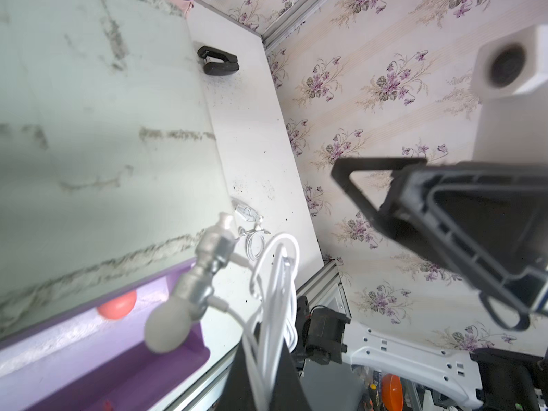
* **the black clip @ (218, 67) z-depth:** 51.5 centimetres
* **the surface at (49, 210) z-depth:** 10.6 centimetres
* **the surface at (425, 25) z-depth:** 55.7 centimetres
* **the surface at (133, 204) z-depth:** 13.6 centimetres
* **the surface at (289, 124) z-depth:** 81.5 centimetres
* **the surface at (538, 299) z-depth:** 11.2 centimetres
